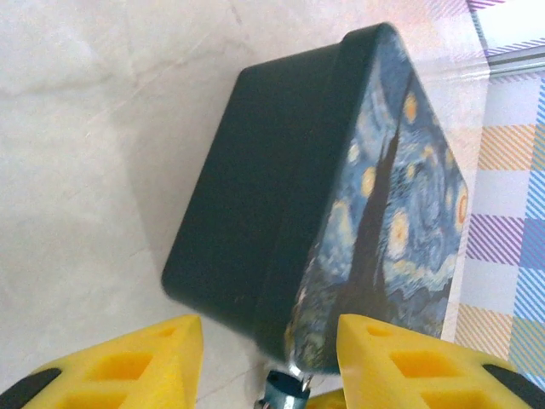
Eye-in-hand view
Measured from the camera, the dark box at pixel (256, 196) is 12.7 centimeters away.
Measured from the camera, the spot at (240, 221) is 12.7 centimeters away.
Measured from the camera, the spot at (442, 279) is 20.6 centimeters away.
Measured from the camera, the spot at (34, 37) is 10.5 centimeters away.
Measured from the camera, the spot at (333, 331) is 11.2 centimeters away.
Measured from the camera, the spot at (364, 325) is 8.0 centimeters away.
From the lens, the spot at (362, 111) is about 11.4 centimeters away.
The camera sees the spot at (274, 34) at a depth of 18.6 centimeters.
